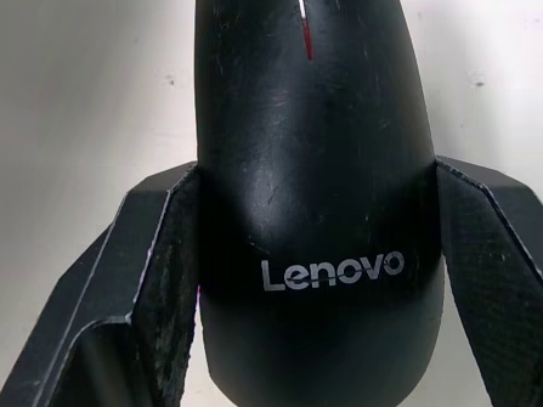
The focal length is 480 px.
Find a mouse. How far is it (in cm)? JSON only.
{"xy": [321, 265], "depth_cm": 7.9}
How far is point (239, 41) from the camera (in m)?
0.10
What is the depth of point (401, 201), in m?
0.09
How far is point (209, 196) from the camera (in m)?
0.09
